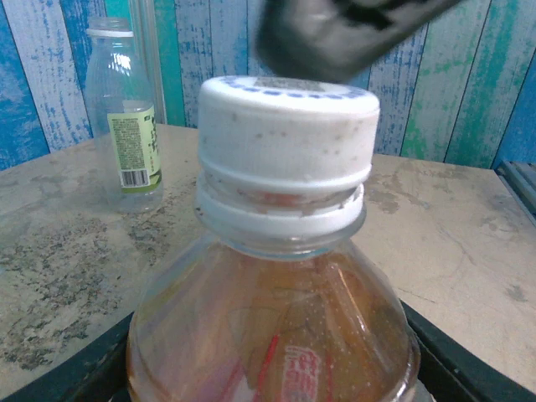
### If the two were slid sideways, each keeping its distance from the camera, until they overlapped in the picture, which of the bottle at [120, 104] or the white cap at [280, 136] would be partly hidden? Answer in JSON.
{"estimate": "the bottle"}

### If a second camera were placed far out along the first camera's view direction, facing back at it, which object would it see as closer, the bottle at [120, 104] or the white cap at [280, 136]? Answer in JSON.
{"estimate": "the bottle"}

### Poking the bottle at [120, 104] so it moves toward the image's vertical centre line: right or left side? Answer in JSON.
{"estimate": "left"}

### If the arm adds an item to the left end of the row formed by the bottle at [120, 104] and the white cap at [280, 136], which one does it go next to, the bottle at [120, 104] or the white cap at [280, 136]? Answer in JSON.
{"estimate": "the bottle"}

